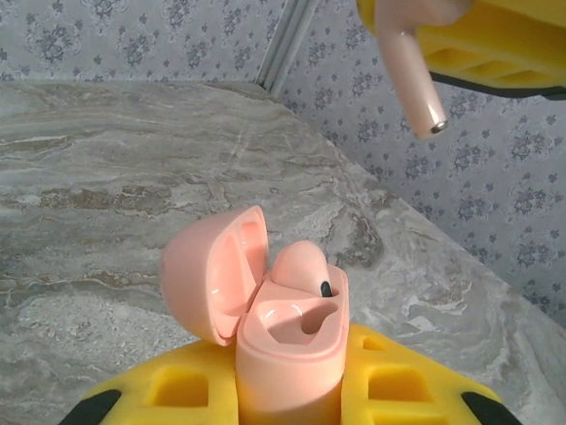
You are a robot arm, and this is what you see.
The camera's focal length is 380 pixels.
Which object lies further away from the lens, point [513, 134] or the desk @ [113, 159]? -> I'd go with point [513, 134].
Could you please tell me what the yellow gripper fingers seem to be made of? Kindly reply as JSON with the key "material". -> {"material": "plastic or rubber"}
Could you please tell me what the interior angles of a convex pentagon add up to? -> The interior angles of a convex pentagon add up to 540 degrees.
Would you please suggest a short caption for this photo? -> Grippers handling pink earbuds
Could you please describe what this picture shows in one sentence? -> Yellow gripper fingers hold an open pink earbud case with one earbud inside, while another yellow gripper holds a second earbud above a marbled surface near patterned wallpaper.
